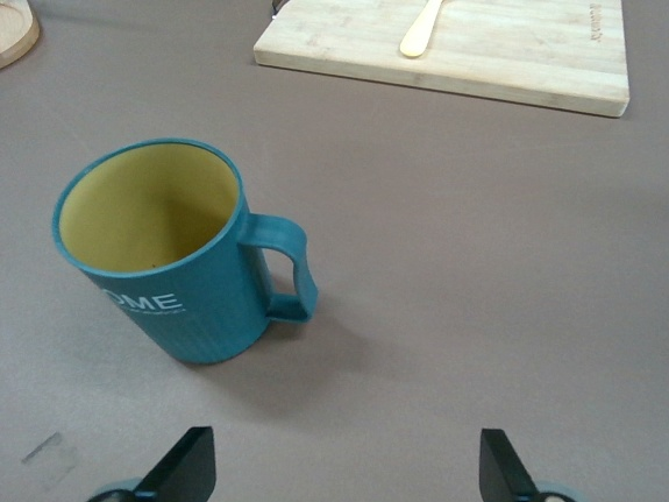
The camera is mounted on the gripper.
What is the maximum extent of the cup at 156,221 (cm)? Roughly 11.9 cm.
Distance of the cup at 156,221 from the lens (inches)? Roughly 10.0 in.
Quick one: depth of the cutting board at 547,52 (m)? Roughly 0.401 m.
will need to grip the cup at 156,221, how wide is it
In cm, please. Roughly 8.0 cm.
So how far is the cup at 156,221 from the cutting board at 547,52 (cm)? Roughly 35.8 cm.
